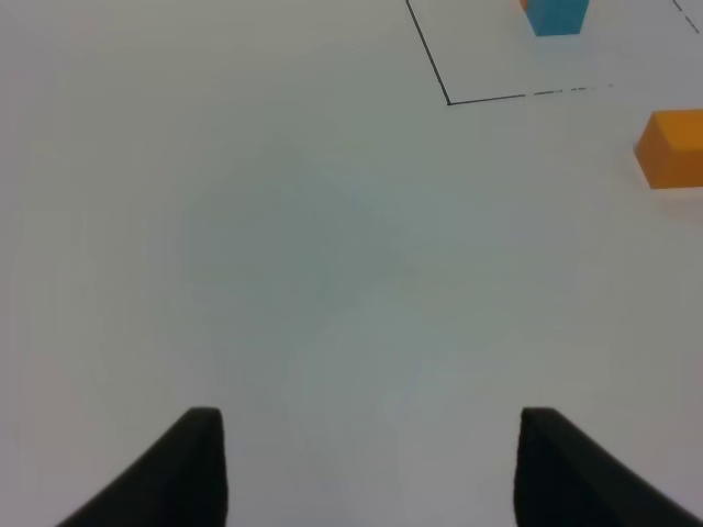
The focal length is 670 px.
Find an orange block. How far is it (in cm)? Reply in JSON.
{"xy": [670, 147], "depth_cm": 36.9}
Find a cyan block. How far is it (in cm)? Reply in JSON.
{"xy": [557, 21], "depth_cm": 48.5}
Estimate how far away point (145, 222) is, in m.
0.370
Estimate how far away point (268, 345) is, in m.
0.317
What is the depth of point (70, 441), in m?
0.285
